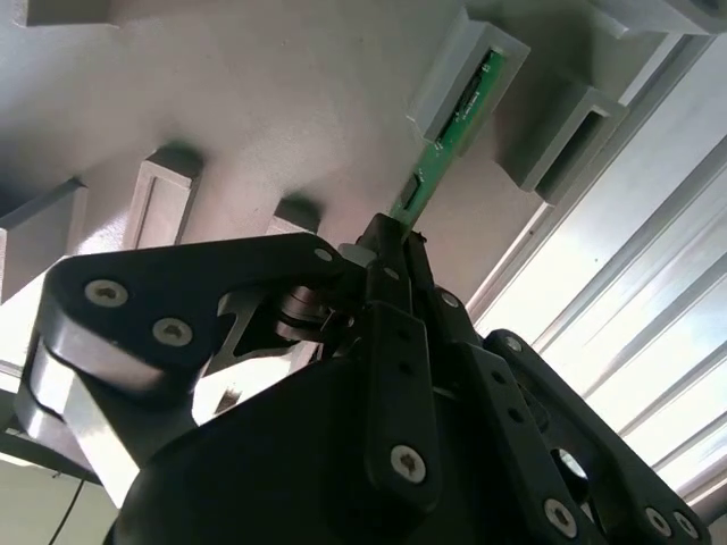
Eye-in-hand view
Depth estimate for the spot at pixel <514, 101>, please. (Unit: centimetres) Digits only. 15.2
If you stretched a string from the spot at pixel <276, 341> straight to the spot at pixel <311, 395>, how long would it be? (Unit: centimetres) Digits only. 3.6
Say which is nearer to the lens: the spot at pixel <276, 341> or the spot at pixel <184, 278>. spot at pixel <184, 278>
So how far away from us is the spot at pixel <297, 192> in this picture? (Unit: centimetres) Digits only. 16.9
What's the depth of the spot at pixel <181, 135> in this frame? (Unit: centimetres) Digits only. 15.8
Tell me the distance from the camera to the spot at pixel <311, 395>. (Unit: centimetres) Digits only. 7.9
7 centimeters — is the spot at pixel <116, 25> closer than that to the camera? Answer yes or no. No.
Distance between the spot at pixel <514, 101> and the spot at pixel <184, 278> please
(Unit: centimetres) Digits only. 12.3
